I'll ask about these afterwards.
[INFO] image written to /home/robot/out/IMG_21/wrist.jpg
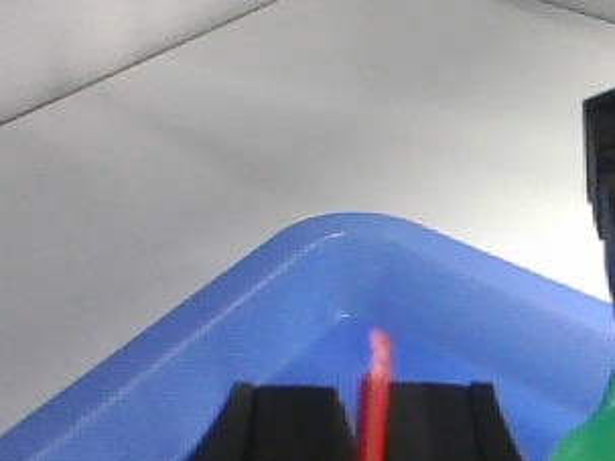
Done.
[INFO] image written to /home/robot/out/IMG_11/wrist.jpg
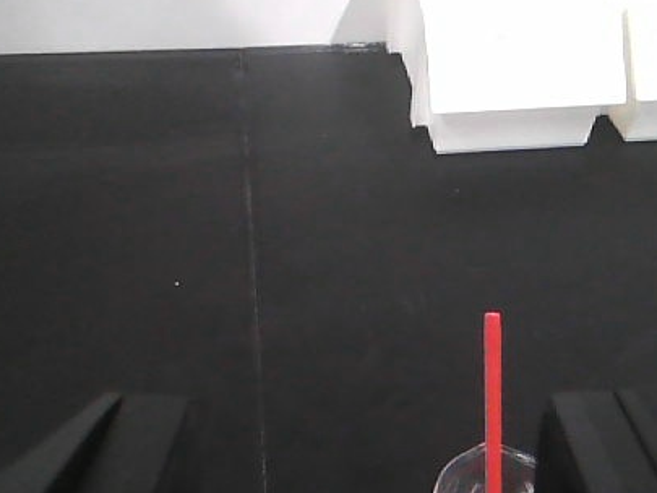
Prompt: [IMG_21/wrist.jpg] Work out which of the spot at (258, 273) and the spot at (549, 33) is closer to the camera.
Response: the spot at (258, 273)

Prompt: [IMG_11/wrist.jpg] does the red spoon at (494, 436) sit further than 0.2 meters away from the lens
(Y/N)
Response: Y

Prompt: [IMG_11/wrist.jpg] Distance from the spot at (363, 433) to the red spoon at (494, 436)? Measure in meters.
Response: approx. 0.109 meters

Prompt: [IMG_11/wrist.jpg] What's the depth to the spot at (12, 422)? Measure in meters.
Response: approx. 0.445 meters

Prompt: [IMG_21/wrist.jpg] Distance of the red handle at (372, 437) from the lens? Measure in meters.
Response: approx. 0.097 meters

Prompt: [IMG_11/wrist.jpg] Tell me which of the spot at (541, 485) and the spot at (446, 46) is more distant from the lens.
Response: the spot at (446, 46)

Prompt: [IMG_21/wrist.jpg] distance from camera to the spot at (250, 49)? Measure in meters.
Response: approx. 0.562 meters

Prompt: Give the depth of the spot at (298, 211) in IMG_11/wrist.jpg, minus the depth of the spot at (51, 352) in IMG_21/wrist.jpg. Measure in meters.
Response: 0.236 meters

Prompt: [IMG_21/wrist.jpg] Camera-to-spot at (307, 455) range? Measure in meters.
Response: approx. 0.097 meters

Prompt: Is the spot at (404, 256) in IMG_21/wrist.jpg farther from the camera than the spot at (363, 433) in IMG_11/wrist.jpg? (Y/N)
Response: N

